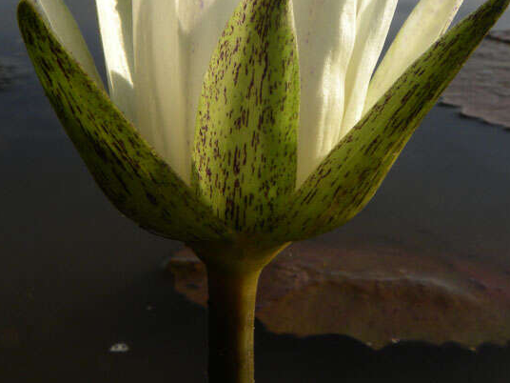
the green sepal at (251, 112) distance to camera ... 182mm
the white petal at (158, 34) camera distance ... 208mm
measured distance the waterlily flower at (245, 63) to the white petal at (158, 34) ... 34mm
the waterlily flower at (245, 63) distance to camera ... 180mm
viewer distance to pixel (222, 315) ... 195mm
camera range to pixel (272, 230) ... 189mm
